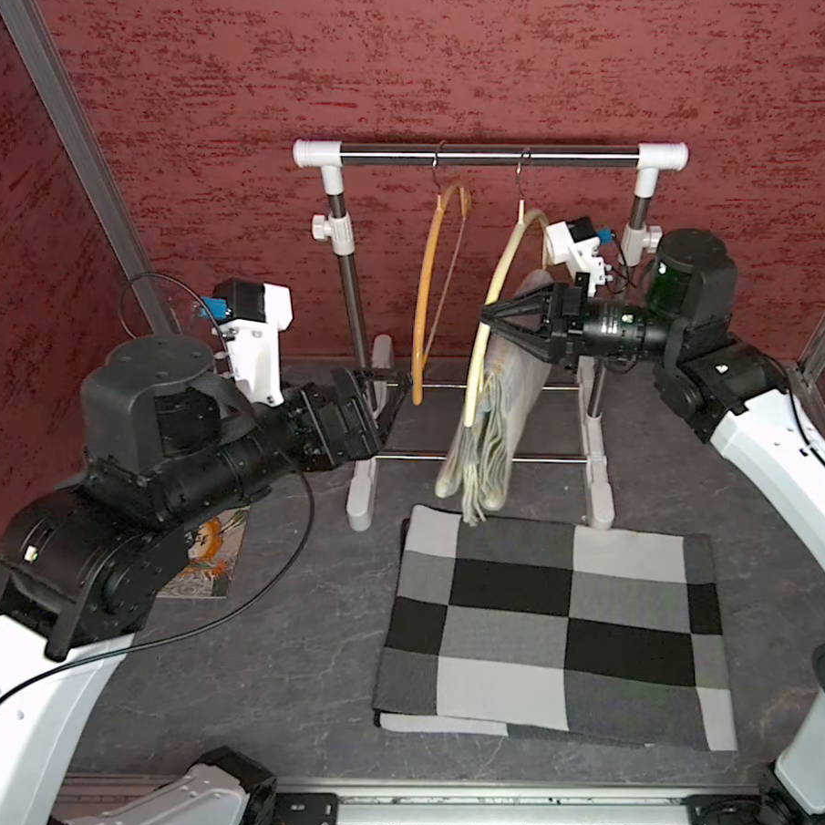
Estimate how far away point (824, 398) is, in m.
1.253
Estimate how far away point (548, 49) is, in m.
0.840
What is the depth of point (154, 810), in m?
0.543
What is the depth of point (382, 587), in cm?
95.7
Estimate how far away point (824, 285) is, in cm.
113.2
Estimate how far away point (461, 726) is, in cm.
82.9
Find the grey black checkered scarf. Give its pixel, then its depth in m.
(608, 634), 0.898 m
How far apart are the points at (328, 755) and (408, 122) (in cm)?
83.6
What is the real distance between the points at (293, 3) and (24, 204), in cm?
41.9
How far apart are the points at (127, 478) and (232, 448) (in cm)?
7.3
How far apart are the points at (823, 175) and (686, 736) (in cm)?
81.4
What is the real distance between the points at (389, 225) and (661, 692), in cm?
78.5
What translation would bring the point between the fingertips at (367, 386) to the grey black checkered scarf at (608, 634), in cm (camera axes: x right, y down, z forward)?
27.6, 31.9, 33.8
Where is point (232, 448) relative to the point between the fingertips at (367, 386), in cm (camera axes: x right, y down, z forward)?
-7.0, 4.8, -12.4
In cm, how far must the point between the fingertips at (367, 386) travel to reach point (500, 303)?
17.5
